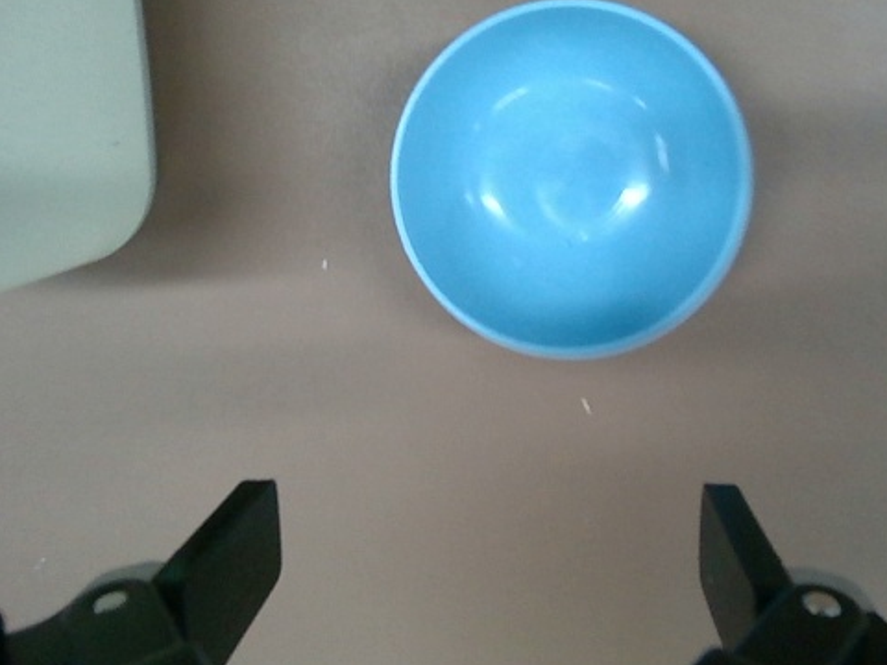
Tell the distance of the fingers tips to the blue bowl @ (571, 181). Report lengths in m. Tell me briefly. 0.162 metres, roughly.
